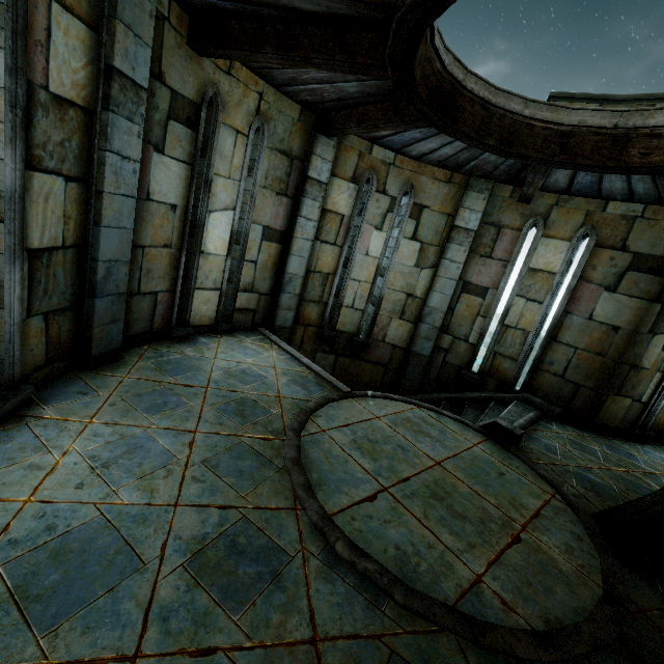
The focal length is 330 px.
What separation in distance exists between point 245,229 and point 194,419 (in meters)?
3.53

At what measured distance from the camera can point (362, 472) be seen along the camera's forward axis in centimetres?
347

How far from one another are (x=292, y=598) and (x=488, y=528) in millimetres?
2059

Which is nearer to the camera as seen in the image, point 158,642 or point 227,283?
point 158,642

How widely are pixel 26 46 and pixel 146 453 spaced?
10.5 feet

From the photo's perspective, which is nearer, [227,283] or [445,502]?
[445,502]

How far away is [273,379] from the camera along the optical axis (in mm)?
4977

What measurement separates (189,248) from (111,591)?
4417mm

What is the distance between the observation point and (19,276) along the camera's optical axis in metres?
2.77

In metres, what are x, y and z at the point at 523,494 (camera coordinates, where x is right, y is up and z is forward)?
(2.23, -1.89, 3.87)

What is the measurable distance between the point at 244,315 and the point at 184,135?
314 cm

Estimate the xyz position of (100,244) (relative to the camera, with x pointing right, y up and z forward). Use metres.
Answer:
(-2.46, 0.93, 3.52)

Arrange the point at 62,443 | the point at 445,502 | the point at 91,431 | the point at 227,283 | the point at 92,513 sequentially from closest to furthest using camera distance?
the point at 92,513, the point at 62,443, the point at 91,431, the point at 445,502, the point at 227,283

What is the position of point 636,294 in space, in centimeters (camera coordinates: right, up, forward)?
(537, 67, 586)

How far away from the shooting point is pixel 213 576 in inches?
83.2

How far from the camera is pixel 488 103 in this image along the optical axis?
164 inches

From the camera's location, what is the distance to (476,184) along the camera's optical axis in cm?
693

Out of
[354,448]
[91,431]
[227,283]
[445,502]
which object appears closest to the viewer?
[91,431]

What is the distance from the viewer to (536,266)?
683cm

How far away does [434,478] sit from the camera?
12.1 feet

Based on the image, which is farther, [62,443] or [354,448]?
[354,448]

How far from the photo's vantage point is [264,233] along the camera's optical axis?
242 inches

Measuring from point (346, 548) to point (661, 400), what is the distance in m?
7.45
